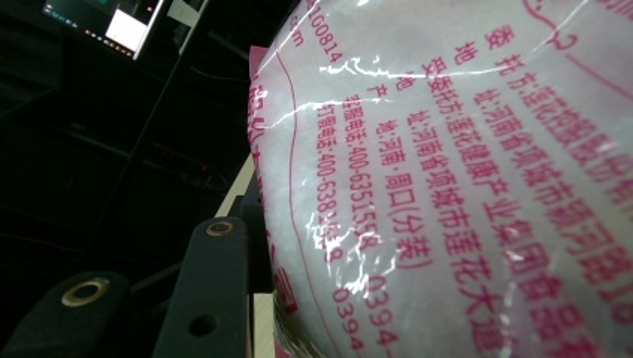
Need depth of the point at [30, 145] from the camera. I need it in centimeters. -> 138.2 centimeters
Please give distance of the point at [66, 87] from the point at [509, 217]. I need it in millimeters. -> 2148 millimeters
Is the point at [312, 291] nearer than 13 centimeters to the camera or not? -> yes
